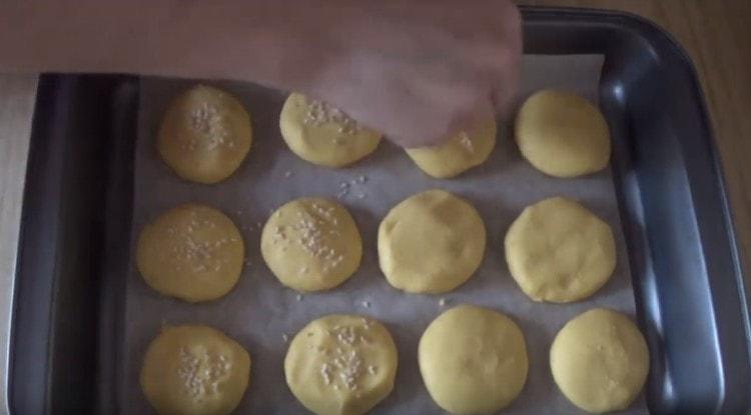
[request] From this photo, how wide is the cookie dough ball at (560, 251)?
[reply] 61 mm
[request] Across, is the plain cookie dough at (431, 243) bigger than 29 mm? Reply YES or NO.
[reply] YES
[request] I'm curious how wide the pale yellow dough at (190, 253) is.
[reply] 58 mm
